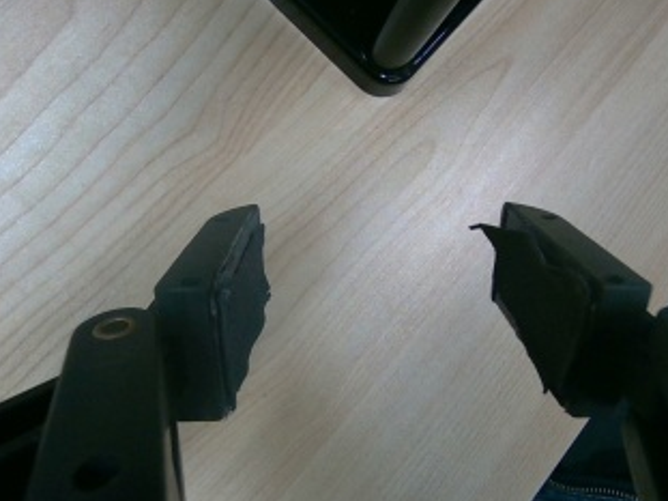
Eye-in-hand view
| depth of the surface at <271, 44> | 17.0 cm |
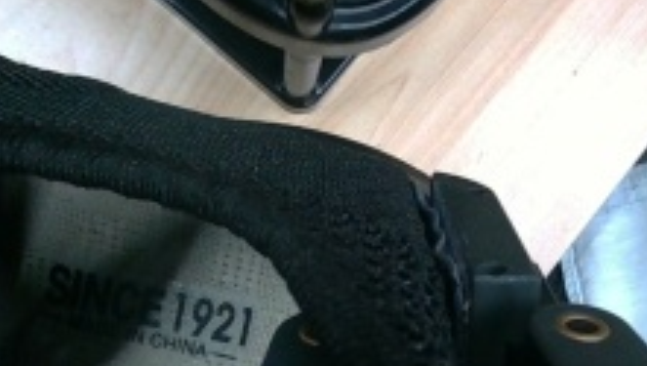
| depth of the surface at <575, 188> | 33.3 cm |
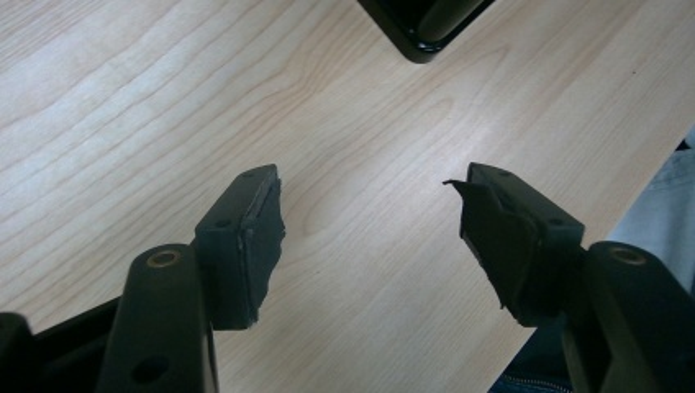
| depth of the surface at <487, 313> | 18.8 cm |
